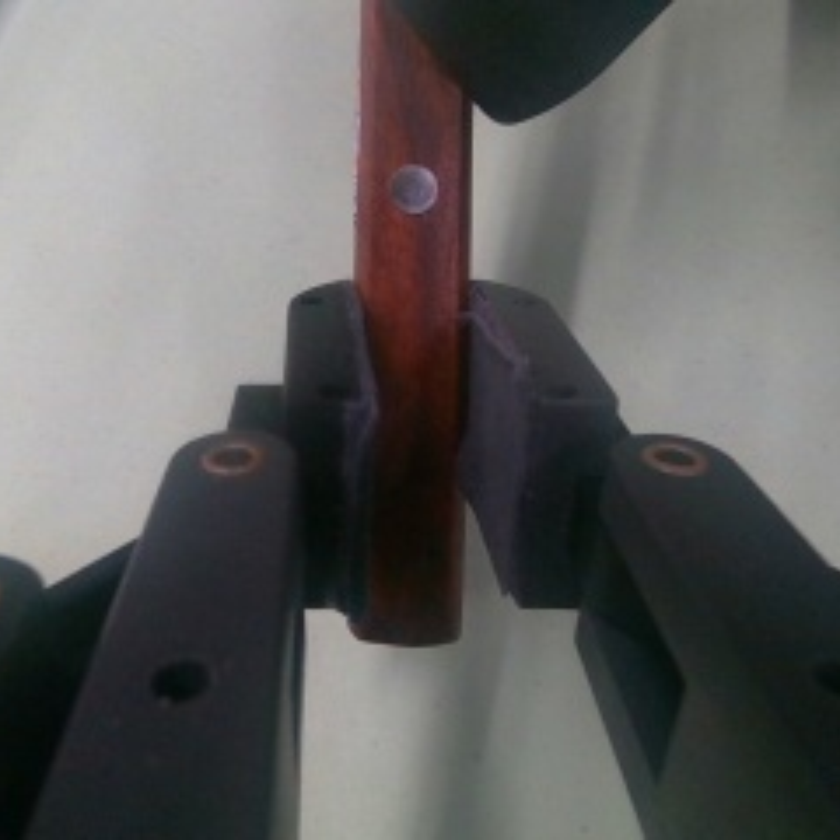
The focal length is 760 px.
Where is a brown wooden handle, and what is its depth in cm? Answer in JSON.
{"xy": [414, 103], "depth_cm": 8.7}
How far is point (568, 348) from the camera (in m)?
0.090
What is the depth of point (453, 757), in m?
0.119
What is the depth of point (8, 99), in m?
0.188
